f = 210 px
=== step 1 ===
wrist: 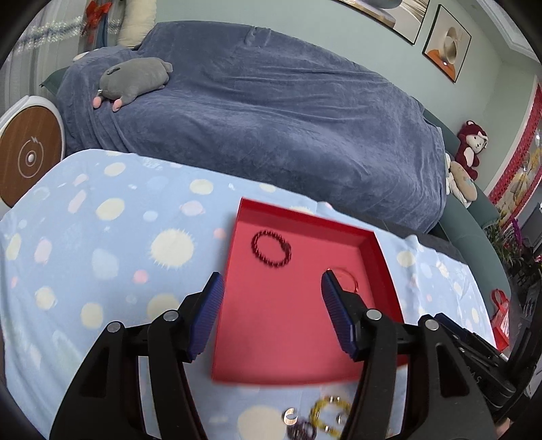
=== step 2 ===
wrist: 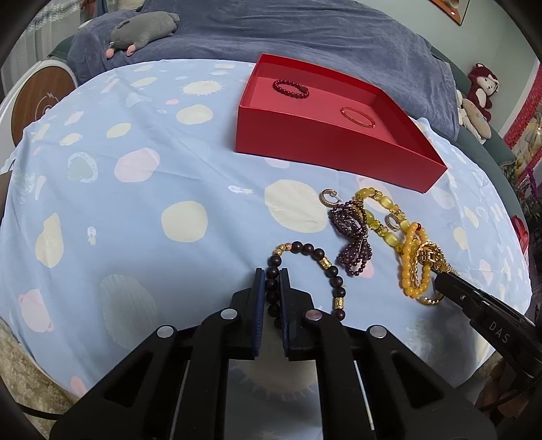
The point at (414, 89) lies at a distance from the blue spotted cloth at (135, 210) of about 141.9 centimetres.
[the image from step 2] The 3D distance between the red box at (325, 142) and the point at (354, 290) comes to 12.5 centimetres.
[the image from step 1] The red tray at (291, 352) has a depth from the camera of 20.9 centimetres.
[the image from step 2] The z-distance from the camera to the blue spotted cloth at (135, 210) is 13.3 centimetres.
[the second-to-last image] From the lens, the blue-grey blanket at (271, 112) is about 94.1 centimetres away.
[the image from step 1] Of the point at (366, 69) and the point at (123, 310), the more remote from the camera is the point at (366, 69).
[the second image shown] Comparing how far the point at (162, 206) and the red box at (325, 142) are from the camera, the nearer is the point at (162, 206).
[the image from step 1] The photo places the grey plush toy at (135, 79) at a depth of 64.1 centimetres.
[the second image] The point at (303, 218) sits 16.0 centimetres from the camera.
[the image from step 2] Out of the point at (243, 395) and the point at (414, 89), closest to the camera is the point at (243, 395).
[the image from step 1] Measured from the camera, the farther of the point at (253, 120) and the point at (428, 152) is the point at (428, 152).
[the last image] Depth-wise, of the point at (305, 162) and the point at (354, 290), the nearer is the point at (354, 290).
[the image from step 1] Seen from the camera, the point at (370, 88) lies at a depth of 108.3 centimetres.
